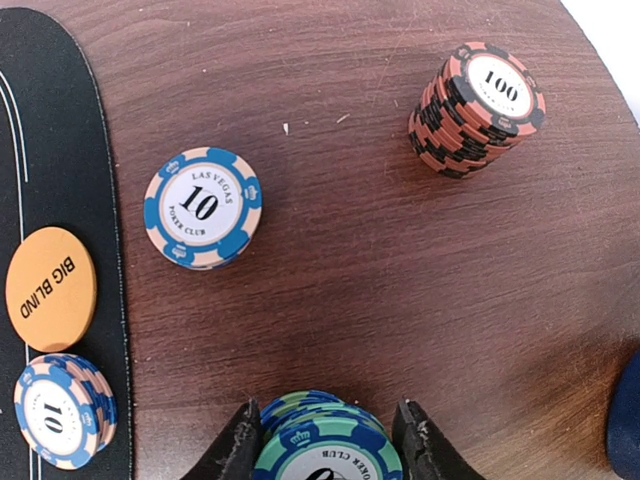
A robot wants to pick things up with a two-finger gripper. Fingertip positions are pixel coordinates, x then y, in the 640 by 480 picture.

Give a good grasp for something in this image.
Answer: [[405, 78], [516, 180]]

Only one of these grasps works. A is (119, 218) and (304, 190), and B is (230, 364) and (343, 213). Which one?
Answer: A

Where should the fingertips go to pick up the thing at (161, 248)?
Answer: [[143, 270], [276, 162]]

